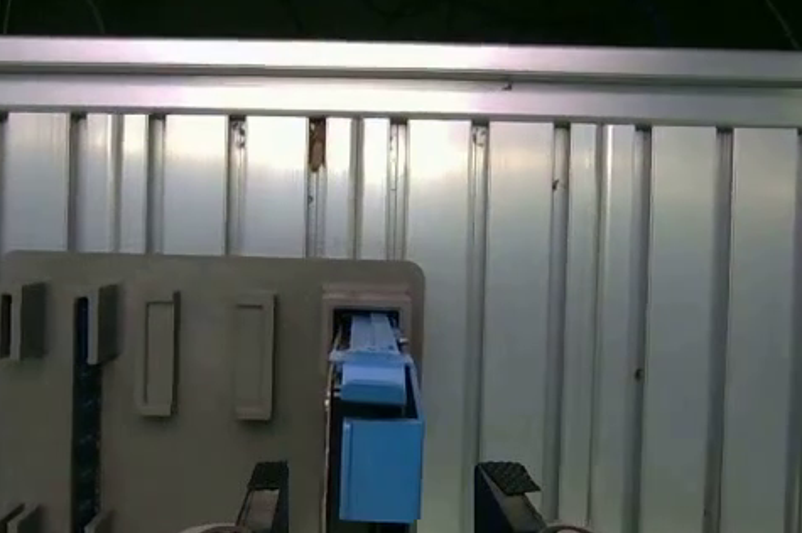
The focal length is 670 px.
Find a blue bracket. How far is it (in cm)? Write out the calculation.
Position in the image: (382, 451)
Endpoints: (343, 420), (421, 416)
Apparent size = √((421 − 343)² + (420 − 416)²) = 78 px
Real size ≈ 2.0 cm
Depth = focal length × real size ÷ apparent size = 670 × 2.0 ÷ 78 = 17.2 cm
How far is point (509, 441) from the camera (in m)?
0.330
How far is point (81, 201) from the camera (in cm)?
33.5
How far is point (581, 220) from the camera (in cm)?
32.9
